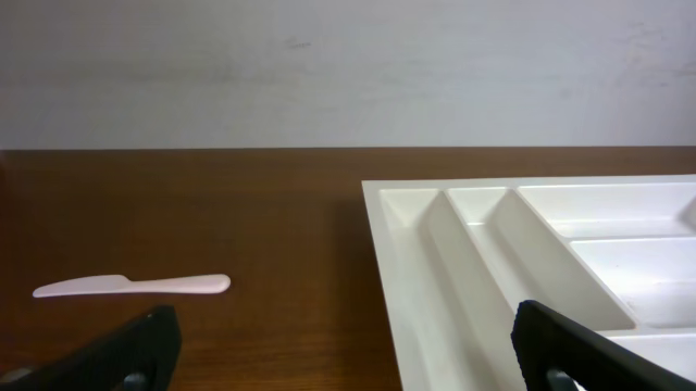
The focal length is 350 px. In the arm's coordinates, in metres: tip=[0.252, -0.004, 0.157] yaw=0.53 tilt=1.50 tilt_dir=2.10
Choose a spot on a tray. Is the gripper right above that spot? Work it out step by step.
Tray: pixel (579, 243)
Where the gripper would land: below the picture
Error right in the picture ~ 0.221 m
Error up in the picture ~ 0.201 m
Picture right, in the arm's axes = (cos(yaw), sin(yaw)) = (cos(0.53), sin(0.53)) = (0.863, 0.506)
Picture up, in the arm's axes = (-sin(yaw), cos(yaw)) = (-0.506, 0.863)
Move = error right * picture right + error up * picture up = 0.221 * (0.863, 0.506) + 0.201 * (-0.506, 0.863) = (0.089, 0.285) m
Goal = tip + move = (0.252, -0.004) + (0.089, 0.285) = (0.341, 0.281) m
Distance to move = sqrt(0.089**2 + 0.285**2) = 0.299 m
Lined up (within 0.02 m)? 0.299 >= 0.02, so no
